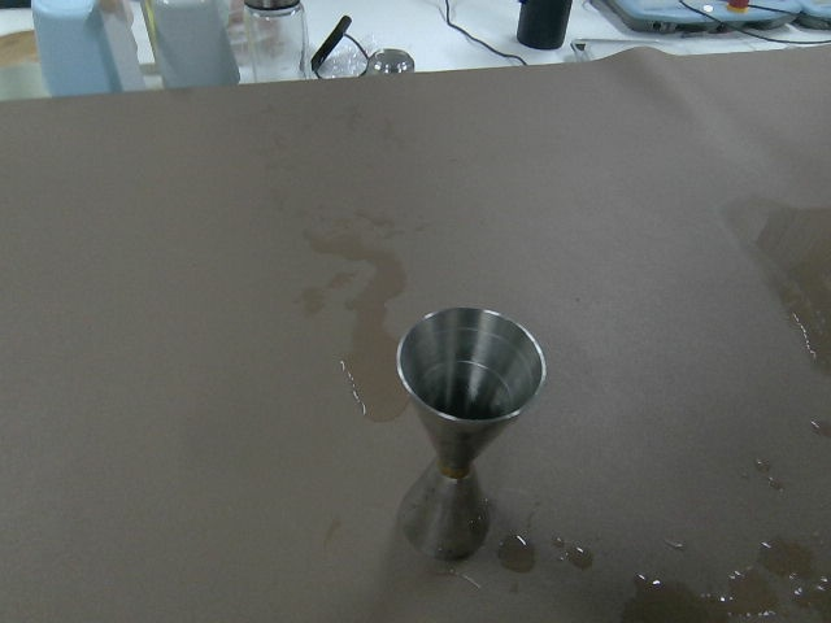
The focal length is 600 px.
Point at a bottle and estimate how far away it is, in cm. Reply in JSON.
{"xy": [275, 22], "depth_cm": 56.7}
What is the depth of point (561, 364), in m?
0.344
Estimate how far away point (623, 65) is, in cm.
60.4
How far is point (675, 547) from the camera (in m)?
0.274
